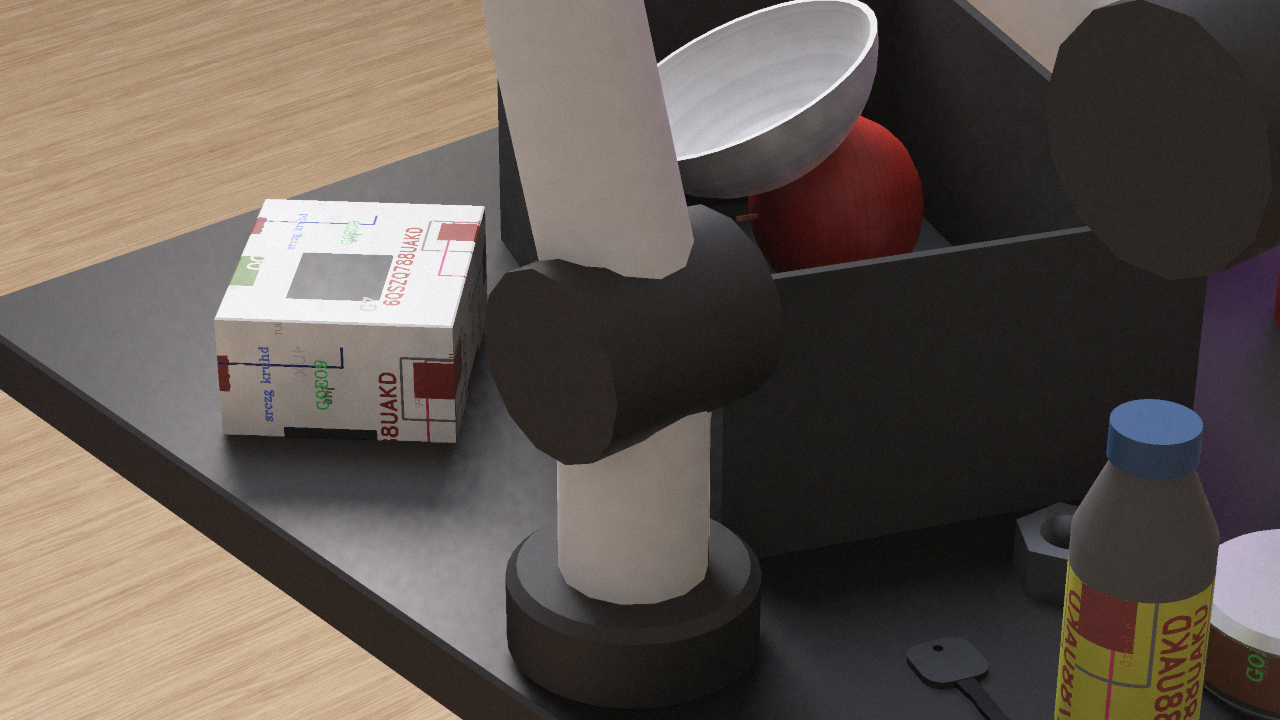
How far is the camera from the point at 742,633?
1.031m

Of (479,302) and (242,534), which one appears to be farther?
(479,302)

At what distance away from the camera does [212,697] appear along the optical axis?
249.4cm

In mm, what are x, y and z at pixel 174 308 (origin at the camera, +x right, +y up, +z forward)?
(-209, 23, 1297)

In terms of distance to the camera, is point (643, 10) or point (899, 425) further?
point (899, 425)

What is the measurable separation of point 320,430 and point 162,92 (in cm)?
253.0

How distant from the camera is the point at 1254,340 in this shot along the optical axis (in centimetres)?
127.3

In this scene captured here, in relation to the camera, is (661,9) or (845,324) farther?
(661,9)

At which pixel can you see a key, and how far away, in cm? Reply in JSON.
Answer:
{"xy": [954, 671], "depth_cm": 104.3}

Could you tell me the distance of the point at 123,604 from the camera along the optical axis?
8.600ft

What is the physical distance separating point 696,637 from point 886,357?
14.5cm

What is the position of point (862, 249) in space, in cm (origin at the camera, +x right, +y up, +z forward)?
(9.7, 4.8, 125.9)

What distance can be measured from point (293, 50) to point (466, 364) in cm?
261.6

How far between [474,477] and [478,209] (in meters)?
0.147

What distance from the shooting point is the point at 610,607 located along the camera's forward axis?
1.021 m

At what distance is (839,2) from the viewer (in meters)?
1.263

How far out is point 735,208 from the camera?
1383 millimetres

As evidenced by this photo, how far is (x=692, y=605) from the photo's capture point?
3.355ft

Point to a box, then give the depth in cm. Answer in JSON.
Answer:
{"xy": [353, 321], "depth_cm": 116.9}
